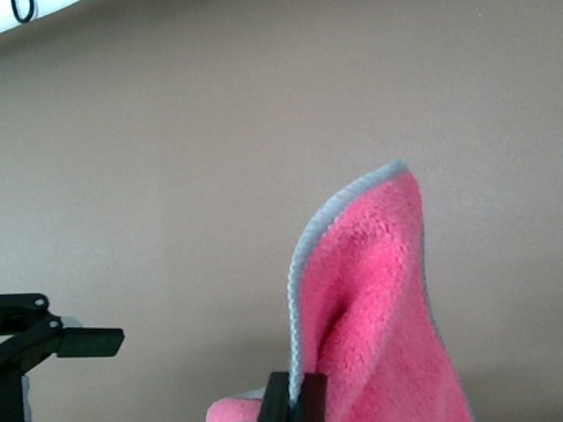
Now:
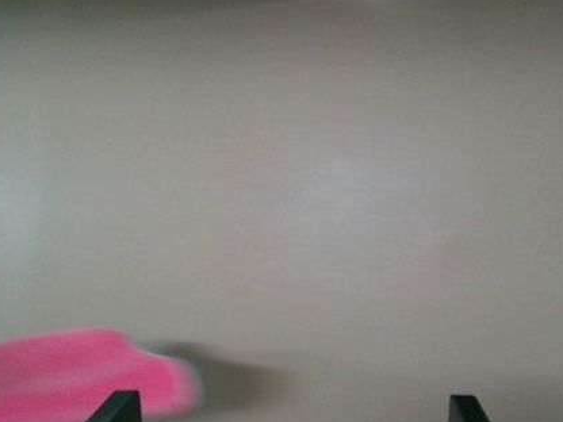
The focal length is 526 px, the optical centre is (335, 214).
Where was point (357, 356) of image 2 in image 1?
[514, 278]
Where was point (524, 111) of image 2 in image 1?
out of view
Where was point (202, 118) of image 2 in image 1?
[303, 74]
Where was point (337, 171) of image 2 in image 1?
[454, 94]
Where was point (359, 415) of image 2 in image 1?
[527, 339]
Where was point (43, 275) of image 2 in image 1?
[174, 260]
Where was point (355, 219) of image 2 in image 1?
[483, 139]
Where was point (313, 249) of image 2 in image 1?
[444, 178]
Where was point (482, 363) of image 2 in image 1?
out of view
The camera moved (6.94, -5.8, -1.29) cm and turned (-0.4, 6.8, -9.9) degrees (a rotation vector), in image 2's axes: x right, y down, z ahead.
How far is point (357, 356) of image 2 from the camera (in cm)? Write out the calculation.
Same point in image 1: (514, 278)
Lens distortion: small
With the camera's turn undone = (514, 278) rotated by (0.4, -6.8, 9.9) degrees = (434, 296)
Shift in x = 434 - 357 = 77 px
Pixels from centre = 434 - 335 = 99 px
Depth = (focal length * move right - pixels from centre * move ahead) / shift = (526 * 6.94 - 99 * (-1.29)) / 77 = (3650.44 - (-127.71)) / 77 = 3778.15 / 77 = 49.1 cm
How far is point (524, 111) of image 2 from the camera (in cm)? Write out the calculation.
Same point in image 1: out of view, so can't triangulate
Depth by eye: about 47.8 cm
